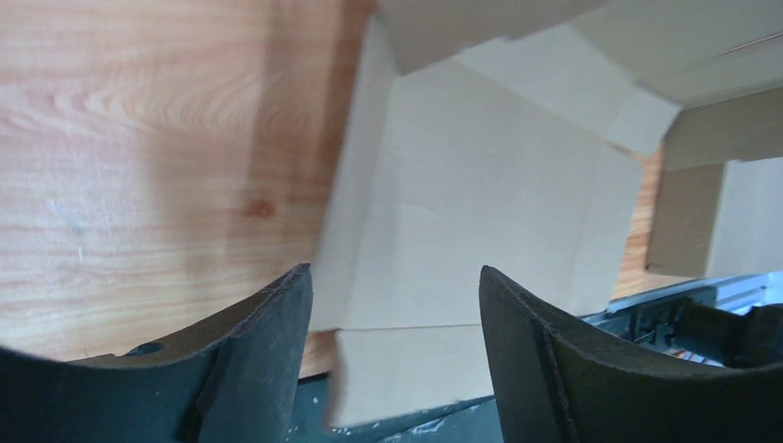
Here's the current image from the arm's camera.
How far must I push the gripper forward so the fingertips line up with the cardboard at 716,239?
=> 0.166m
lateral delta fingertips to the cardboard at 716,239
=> right 0.329m
